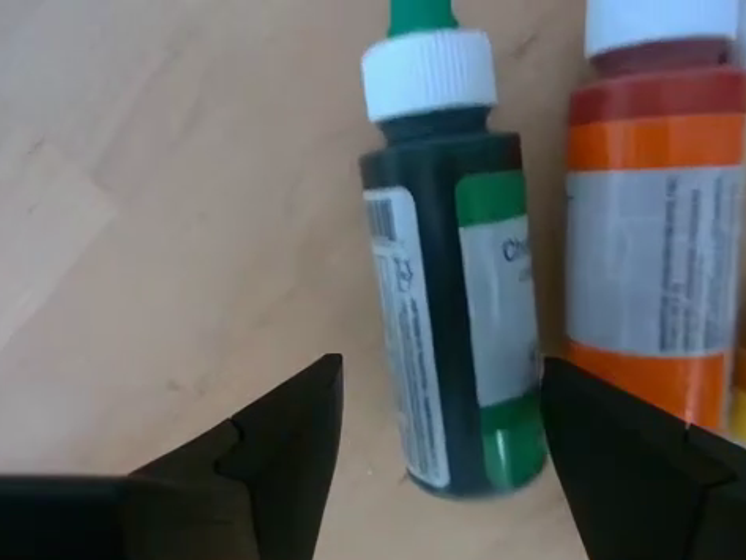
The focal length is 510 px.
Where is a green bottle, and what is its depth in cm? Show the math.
Position in the image: (459, 284)
Edge pixels: (374, 254), (526, 238)
Span in the image = √((526 - 374)² + (254 - 238)²) = 153 px
Real span ≈ 3.1 cm
Depth = focal length · real span / span in the image = 510 · 3.1 / 153 = 10.3 cm
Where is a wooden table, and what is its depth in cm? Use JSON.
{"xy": [74, 207], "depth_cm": 13.5}
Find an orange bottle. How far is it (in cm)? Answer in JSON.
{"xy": [656, 223], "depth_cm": 9.7}
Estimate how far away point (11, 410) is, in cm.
14.9
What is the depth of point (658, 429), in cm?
7.1
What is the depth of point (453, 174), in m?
0.094
